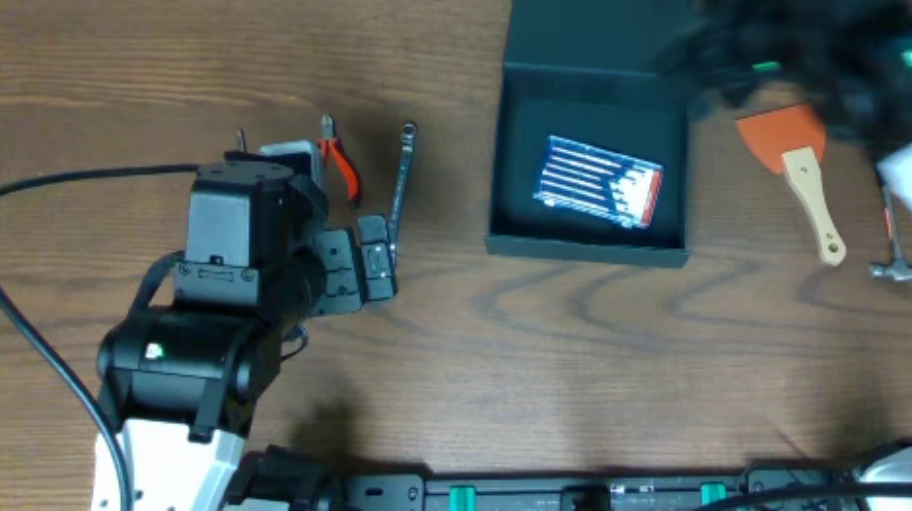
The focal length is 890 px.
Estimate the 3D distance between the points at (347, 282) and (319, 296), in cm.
2.2
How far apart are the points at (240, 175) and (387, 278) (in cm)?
16.9
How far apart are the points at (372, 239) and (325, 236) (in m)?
0.04
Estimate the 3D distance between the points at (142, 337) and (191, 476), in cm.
8.1
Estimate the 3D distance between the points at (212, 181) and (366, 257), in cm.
17.2
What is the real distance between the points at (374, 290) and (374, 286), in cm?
0.3
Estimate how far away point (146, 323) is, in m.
0.49
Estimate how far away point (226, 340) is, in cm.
48.4
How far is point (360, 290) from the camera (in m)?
0.67
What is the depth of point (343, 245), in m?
0.65
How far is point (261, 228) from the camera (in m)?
0.55
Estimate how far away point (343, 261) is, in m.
0.65
